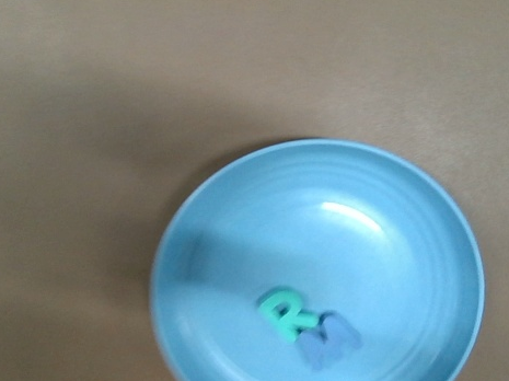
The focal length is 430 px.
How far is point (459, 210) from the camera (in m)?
0.24
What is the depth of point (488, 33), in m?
0.24
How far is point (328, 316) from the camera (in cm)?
27.2
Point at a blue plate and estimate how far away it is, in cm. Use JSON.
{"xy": [319, 269], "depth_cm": 26.8}
